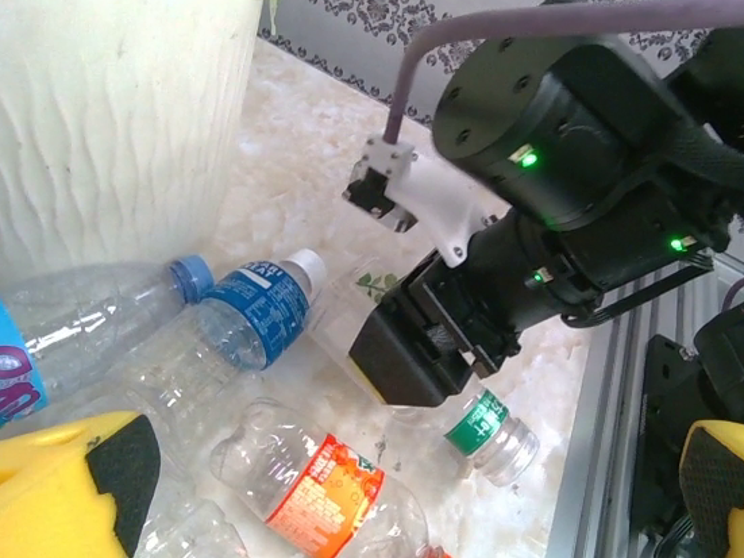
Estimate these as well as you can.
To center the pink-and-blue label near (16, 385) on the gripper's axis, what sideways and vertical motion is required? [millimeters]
Go 203 millimeters to the left and 107 millimeters down.
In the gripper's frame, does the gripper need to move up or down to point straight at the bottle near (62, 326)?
In the gripper's own frame, pointing straight at the bottle near (62, 326) requires the gripper to move down.
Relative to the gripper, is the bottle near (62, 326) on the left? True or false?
True.
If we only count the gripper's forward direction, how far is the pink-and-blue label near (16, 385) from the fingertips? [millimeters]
The pink-and-blue label near (16, 385): 138 millimeters.
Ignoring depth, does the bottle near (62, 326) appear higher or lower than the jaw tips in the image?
In the image, the bottle near (62, 326) appears higher than the jaw tips.
